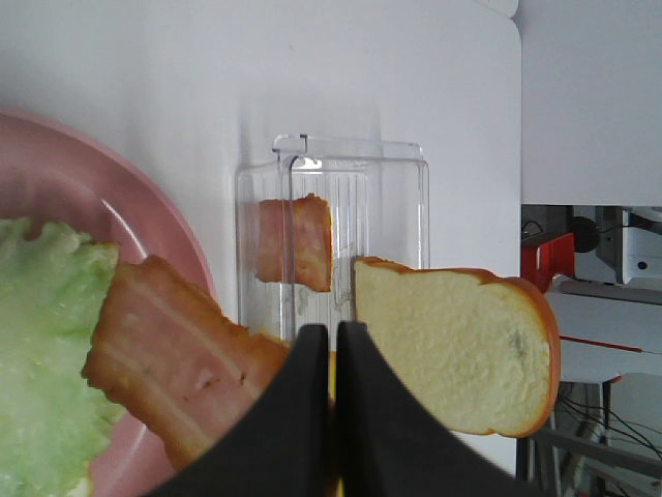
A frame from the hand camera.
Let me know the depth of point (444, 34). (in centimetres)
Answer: 45.3 centimetres
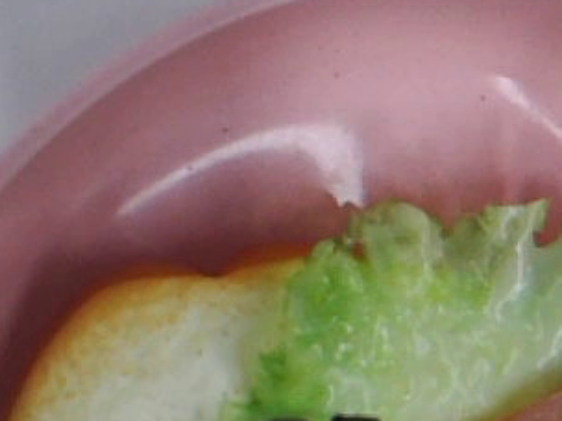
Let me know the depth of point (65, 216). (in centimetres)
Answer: 15.0 centimetres
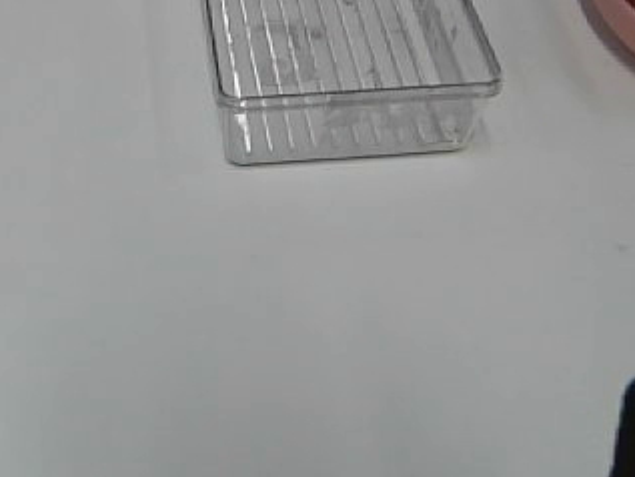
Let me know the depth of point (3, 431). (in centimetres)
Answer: 38.3 centimetres
